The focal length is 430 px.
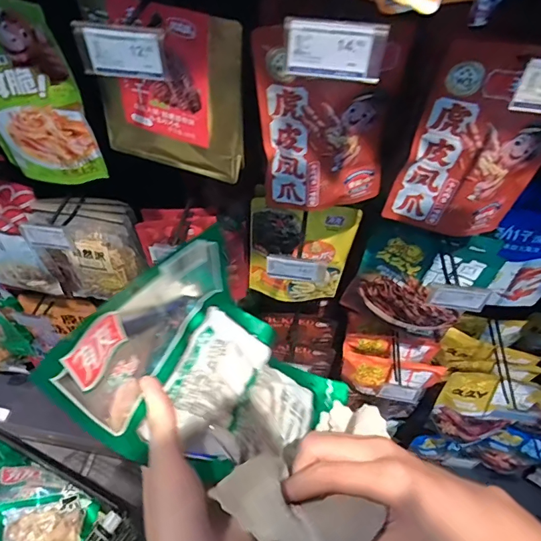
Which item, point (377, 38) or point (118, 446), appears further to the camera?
point (377, 38)

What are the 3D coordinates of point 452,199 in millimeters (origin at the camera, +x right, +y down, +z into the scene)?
(232, -90, 546)

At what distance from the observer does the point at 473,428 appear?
0.98 meters

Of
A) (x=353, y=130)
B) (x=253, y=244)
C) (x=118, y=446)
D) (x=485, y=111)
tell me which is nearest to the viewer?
(x=118, y=446)

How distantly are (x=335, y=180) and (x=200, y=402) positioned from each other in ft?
1.20

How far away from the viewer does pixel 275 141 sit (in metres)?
0.53

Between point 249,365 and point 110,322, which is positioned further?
point 249,365

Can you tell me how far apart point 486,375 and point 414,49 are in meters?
0.70

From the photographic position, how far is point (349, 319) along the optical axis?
991 millimetres

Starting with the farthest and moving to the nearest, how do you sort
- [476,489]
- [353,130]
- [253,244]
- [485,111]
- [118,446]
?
[253,244]
[353,130]
[485,111]
[476,489]
[118,446]

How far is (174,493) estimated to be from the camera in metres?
0.25

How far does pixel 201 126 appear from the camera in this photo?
52.5cm

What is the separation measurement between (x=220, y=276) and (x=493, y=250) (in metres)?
0.50

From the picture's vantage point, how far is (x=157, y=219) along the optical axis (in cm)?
70.0

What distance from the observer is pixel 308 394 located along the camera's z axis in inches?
15.75

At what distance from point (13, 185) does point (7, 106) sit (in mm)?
212

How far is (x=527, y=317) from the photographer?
1006 millimetres

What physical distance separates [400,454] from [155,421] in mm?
162

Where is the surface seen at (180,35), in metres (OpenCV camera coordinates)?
(-0.097, -0.252, 0.461)

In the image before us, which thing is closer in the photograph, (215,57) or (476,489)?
(476,489)

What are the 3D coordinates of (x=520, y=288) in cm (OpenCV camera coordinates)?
(48.2, 3.4, 82.9)

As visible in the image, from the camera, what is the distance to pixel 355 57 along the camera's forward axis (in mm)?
351

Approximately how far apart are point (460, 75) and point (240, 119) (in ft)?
0.80
